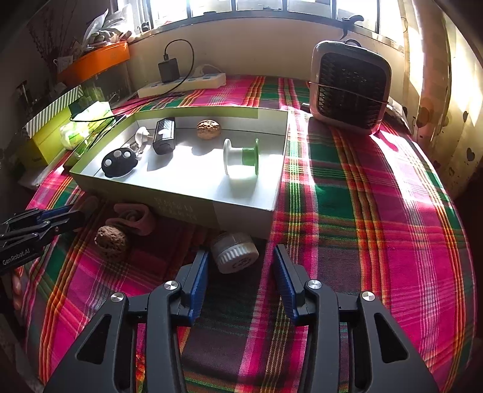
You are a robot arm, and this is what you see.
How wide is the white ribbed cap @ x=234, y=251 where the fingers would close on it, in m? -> Around 0.027 metres across.
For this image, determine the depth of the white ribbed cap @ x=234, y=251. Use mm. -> The depth is 106 millimetres.
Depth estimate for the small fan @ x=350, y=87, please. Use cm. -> About 17.9 centimetres.
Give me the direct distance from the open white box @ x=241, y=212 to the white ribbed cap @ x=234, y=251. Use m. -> Just about 0.025 metres.
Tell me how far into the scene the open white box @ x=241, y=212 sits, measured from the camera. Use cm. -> Looks like 11.5 centimetres.
